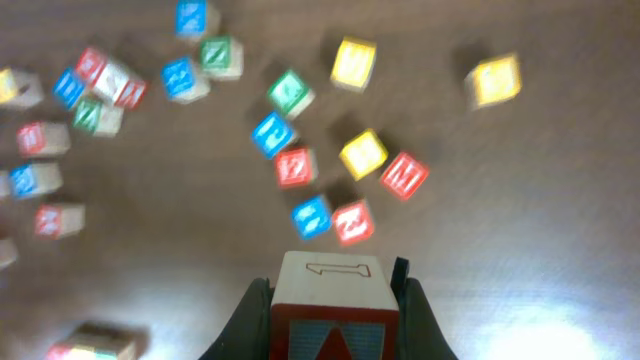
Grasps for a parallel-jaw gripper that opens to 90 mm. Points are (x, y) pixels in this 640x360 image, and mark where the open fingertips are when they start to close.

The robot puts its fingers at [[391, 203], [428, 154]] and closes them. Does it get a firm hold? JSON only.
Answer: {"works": true}

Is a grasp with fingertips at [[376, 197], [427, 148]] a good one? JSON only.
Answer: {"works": true}

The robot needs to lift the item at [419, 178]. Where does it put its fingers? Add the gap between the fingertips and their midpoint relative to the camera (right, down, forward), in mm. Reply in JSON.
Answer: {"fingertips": [[375, 186], [432, 163]], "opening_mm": 58, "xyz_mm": [83, -4, 312]}

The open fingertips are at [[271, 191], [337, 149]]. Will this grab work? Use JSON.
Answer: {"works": true}

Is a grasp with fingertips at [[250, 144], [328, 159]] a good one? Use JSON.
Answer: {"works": true}

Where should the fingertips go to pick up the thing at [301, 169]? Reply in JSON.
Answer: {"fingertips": [[269, 164], [313, 135]]}

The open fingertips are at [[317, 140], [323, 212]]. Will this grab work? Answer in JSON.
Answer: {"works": false, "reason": "finger_hits_object"}

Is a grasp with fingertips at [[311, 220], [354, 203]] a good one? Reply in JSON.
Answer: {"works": false, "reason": "too_narrow"}

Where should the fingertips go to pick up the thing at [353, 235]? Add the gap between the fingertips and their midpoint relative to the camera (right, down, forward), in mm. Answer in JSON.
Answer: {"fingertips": [[331, 178], [336, 249]], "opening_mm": 73, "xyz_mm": [17, 36, 328]}

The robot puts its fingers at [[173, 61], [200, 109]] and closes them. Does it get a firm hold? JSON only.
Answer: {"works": true}

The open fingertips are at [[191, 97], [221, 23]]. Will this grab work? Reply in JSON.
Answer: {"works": false, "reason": "finger_hits_object"}

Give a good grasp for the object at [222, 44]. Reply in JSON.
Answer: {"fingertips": [[192, 57], [204, 101]]}

